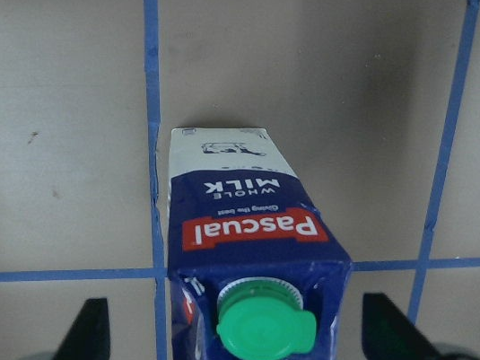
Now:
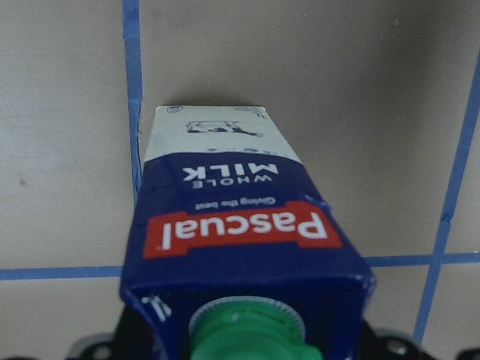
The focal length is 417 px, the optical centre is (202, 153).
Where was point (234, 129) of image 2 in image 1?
[242, 150]
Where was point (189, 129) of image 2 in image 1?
[205, 150]
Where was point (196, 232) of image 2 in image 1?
[220, 232]
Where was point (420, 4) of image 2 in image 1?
[400, 42]
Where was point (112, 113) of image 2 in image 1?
[135, 134]
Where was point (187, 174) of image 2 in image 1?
[208, 188]
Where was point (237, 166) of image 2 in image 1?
[247, 181]
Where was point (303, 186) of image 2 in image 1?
[299, 196]
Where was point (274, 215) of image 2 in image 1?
[277, 219]
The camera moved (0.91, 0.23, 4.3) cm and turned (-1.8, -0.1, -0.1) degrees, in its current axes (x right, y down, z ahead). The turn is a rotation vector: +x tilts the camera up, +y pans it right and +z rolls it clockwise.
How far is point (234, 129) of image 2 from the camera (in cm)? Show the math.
In image 1: (242, 150)
Lens distortion: small
Without the rotation = (242, 150) rotated by (1.8, 0.1, 0.1) degrees = (243, 137)
Disparity in x = 243 - 234 = 9 px, too small to triangulate
Depth by eye ≈ 21.5 cm
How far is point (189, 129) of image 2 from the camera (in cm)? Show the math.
In image 1: (205, 150)
Lens distortion: small
Without the rotation = (205, 150) rotated by (1.8, 0.1, 0.1) degrees = (206, 137)
Disparity in x = 206 - 189 = 17 px
Pixels from centre = 206 - 202 = 4 px
Depth = (focal length · move right - pixels from centre · move ahead) / disparity = (417 · 0.91 - 4 · 4.3) / 17 = (379.47 - 17.2) / 17 = 362.27 / 17 = 21.3 cm
